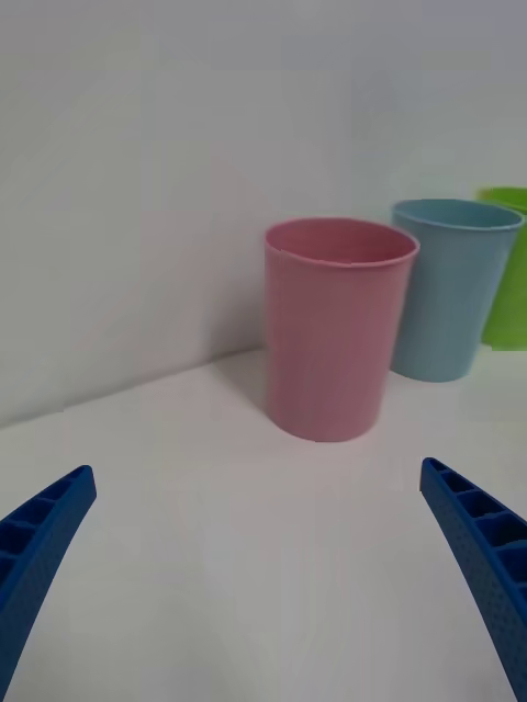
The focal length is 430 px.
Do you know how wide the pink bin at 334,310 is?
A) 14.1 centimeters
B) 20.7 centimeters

A

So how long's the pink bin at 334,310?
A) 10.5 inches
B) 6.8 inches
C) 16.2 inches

A

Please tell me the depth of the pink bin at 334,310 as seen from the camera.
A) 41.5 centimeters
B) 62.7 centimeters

A

